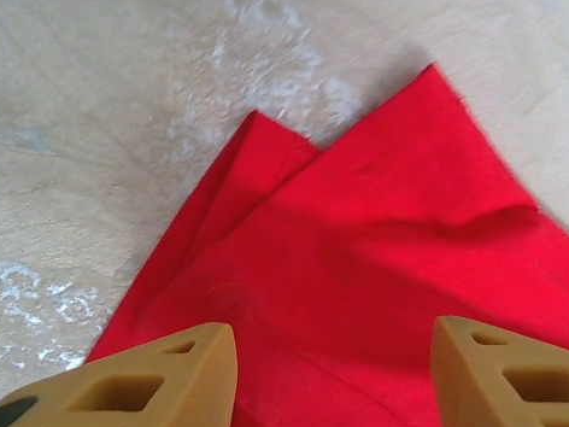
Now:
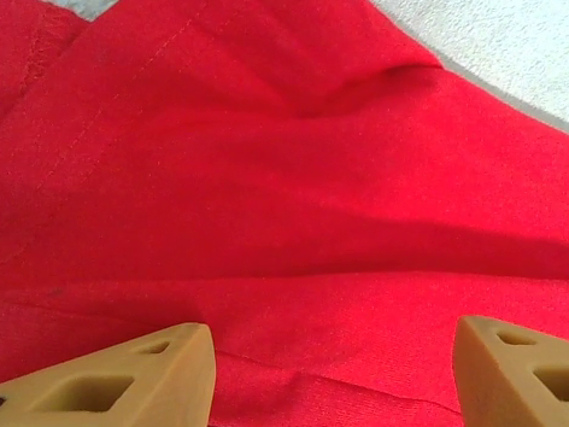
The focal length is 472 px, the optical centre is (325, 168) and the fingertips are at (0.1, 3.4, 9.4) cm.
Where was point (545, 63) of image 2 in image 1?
out of view
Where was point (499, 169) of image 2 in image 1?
out of view
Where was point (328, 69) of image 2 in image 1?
[467, 204]
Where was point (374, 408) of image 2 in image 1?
out of view
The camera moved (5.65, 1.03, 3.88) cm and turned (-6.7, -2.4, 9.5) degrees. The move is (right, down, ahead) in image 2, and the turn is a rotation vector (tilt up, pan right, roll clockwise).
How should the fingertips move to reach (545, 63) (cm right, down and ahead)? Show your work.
Same point in image 1: out of view, so can't triangulate
Depth by eye ≈ 16.7 cm
Right of the camera = (x − centre x) × depth / focal length = (545 − 325) × 16.7 / 472 = 7.8 cm
Down from the camera = (y − centre y) × depth / focal length = (63 − 168) × 16.7 / 472 = -3.7 cm
Offset = (right, down, depth) − fingertips = (7.8, -3.7, 16.7) − (0.1, 3.4, 9.4) = (7.7, -7.1, 7.3) cm
Would the fingertips close on that exact spot? no
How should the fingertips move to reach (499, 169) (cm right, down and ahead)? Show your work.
Same point in image 1: out of view, so can't triangulate
Depth by eye ≈ 15.0 cm
Right of the camera = (x − centre x) × depth / focal length = (499 − 325) × 15.0 / 472 = 5.5 cm
Down from the camera = (y − centre y) × depth / focal length = (169 − 168) × 15.0 / 472 = 0.0 cm
Offset = (right, down, depth) − fingertips = (5.5, 0.0, 15.0) − (0.1, 3.4, 9.4) = (5.4, -3.4, 5.6) cm
Would the fingertips close on that exact spot? no
